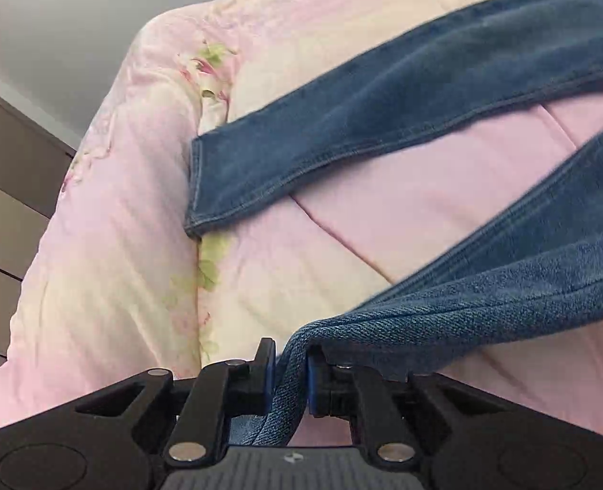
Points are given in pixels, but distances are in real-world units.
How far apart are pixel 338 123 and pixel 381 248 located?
0.134 meters

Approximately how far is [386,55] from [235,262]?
0.301 m

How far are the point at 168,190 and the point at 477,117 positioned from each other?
360mm

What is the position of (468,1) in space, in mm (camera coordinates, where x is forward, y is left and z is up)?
(377, -240, 354)

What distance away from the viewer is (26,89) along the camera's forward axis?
78.44 inches

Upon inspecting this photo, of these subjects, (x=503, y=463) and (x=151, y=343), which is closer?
(x=503, y=463)

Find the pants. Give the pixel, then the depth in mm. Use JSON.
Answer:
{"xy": [410, 108], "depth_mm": 321}

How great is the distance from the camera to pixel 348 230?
32.2 cm

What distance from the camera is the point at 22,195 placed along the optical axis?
195.9 cm

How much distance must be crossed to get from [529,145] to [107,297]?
16.59 inches

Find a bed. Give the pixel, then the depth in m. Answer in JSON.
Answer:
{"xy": [115, 242], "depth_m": 0.343}

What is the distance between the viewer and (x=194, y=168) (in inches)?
17.11

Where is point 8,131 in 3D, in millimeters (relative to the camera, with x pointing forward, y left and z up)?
(1915, 2227, 922)

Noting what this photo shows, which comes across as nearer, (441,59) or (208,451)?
(208,451)

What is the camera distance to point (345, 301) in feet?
0.929

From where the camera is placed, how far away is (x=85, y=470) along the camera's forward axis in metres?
0.045

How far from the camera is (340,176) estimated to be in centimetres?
35.4

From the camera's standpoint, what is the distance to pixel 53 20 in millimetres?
1503

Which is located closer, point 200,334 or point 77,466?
point 77,466
